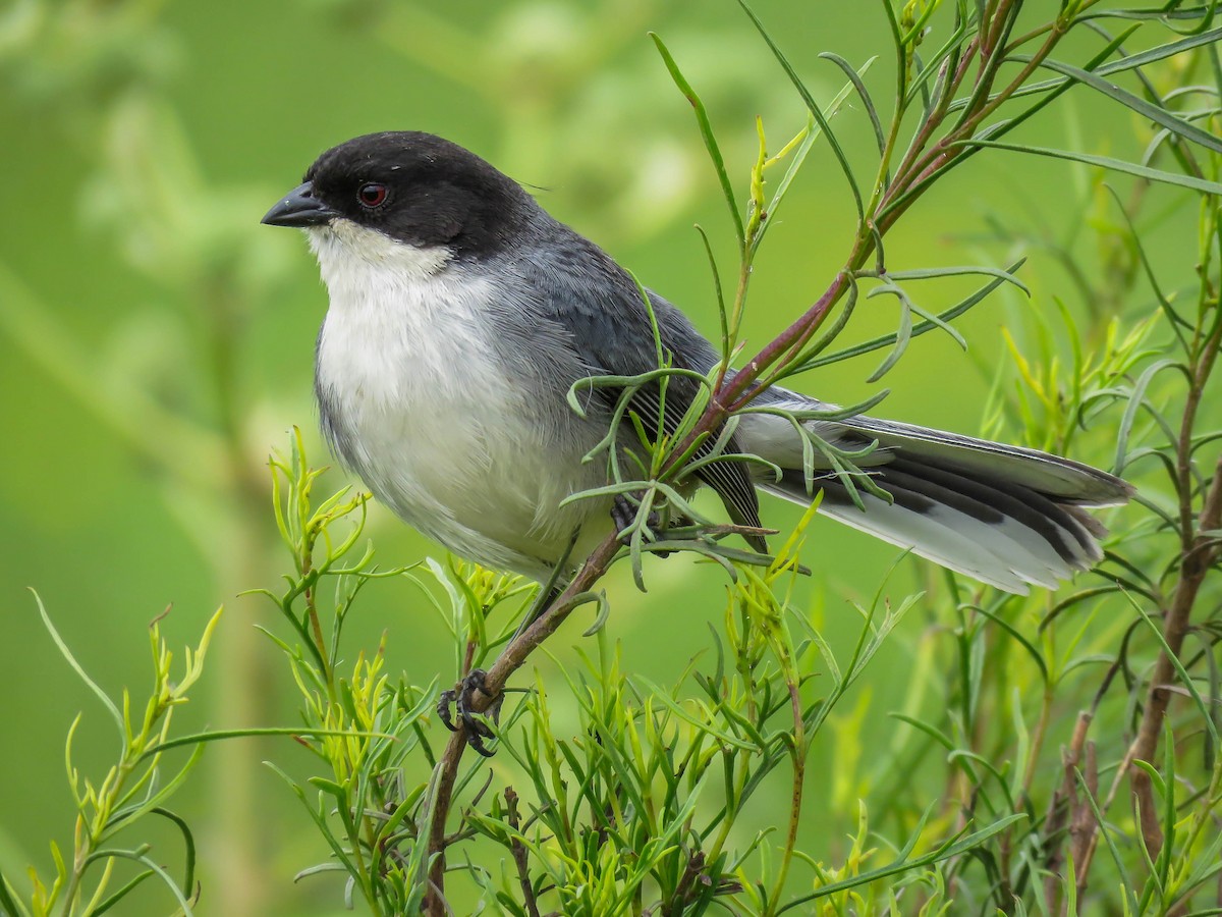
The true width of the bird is 4.4 centimetres.
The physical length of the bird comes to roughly 12.7 centimetres.
